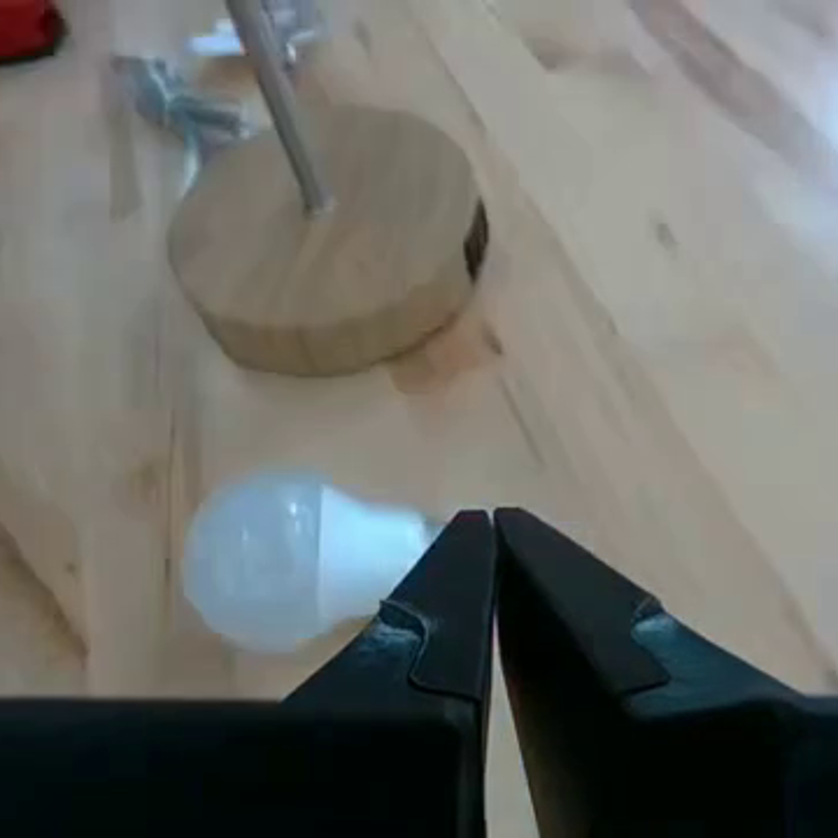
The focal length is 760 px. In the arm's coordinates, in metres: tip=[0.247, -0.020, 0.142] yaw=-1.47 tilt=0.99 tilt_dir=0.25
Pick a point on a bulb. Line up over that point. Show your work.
Bulb: pixel (301, 550)
Spot straight below the gripper: (585, 750)
Error right in the picture ≈ -0.076 m
Error up in the picture ≈ 0.050 m
Picture right, in the arm's axes = (cos(yaw), sin(yaw)) = (cos(-1.47), sin(-1.47)) = (0.101, -0.995)
Picture up, in the arm's axes = (-sin(yaw), cos(yaw)) = (0.995, 0.101)
Move = error right × picture right + error up × picture up = -0.076 × (0.101, -0.995) + 0.050 × (0.995, 0.101) = (0.042, 0.081) m
Goal = tip + move = (0.247, -0.020) + (0.042, 0.081) = (0.289, 0.061) m
Length of the move = √(0.042² + 0.081²) = 0.091 m
Lined up to begin with (within 0.02 m)? 0.091 ≥ 0.02, so no
